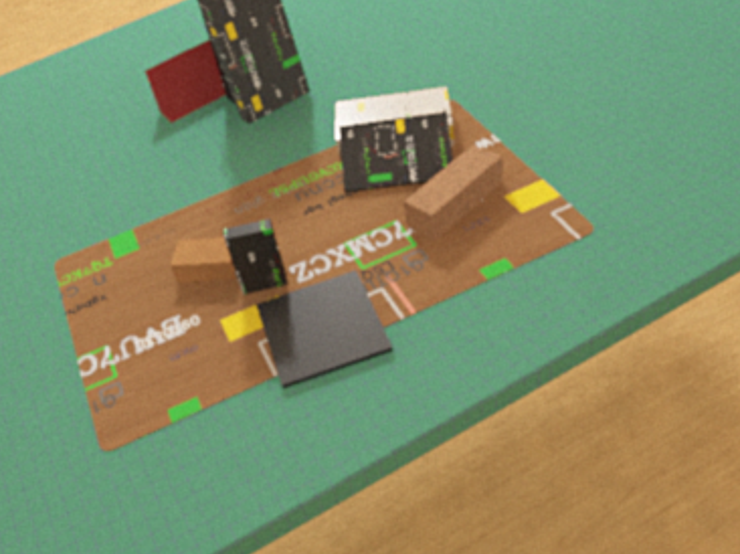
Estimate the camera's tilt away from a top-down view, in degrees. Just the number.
44
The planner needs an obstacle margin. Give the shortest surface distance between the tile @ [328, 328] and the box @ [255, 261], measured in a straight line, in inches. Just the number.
0.6
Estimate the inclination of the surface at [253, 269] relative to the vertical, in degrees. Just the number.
0
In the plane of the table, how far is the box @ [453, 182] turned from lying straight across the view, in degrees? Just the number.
46
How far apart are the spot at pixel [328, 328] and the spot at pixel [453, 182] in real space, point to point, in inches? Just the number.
7.7
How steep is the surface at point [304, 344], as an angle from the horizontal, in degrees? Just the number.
0
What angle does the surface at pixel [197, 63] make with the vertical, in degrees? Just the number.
29
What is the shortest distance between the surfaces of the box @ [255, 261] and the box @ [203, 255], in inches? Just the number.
0.4
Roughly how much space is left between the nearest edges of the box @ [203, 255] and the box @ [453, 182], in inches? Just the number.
6.7
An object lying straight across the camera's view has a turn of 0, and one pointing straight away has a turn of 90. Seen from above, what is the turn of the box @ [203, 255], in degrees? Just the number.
3
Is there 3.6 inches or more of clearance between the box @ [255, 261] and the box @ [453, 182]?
Yep.
